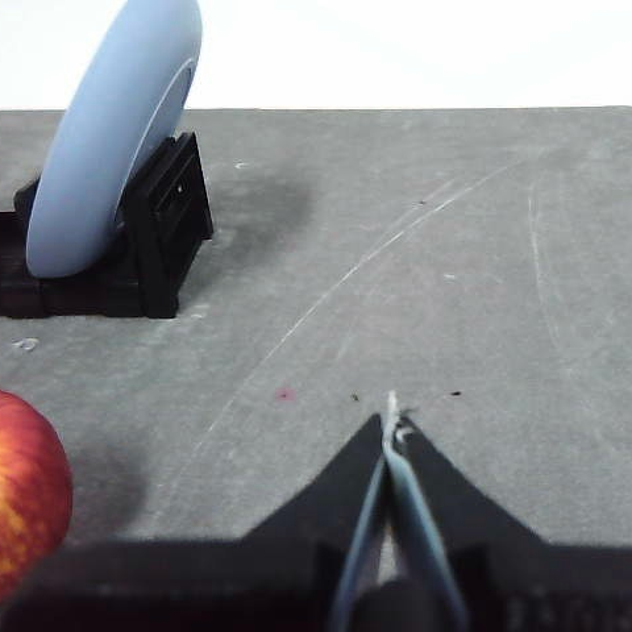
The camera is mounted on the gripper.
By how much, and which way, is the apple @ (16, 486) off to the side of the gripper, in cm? Left by 12.1 centimetres
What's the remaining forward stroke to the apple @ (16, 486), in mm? ~45 millimetres
